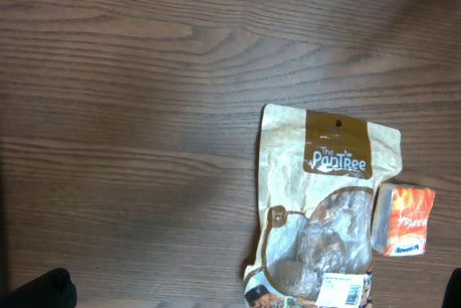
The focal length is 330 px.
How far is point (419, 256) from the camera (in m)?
0.377
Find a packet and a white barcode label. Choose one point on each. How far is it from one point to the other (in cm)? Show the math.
Packet: at (329, 153), depth ≈ 32.0 cm
White barcode label: at (340, 292), depth ≈ 33.6 cm
Difference in the image plane ≈ 14.3 cm
Depth difference = 33.6 - 32.0 = 1.6 cm
Total distance = √(difference in the image plane² + depth difference²) = √(14.3² + 1.6²) = 14.4 cm
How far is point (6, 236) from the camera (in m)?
0.321
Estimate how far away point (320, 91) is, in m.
0.338
